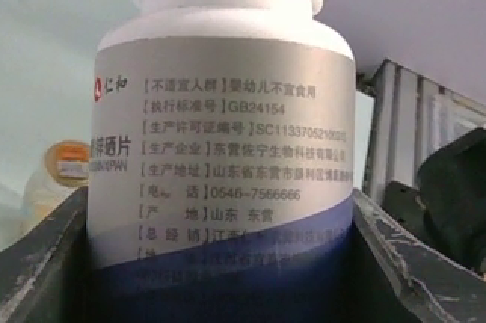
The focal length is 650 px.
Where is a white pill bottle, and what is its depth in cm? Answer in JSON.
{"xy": [225, 74], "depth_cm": 10.8}
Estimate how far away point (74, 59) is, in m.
0.61
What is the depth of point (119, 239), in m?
0.11
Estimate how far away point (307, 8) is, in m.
0.12
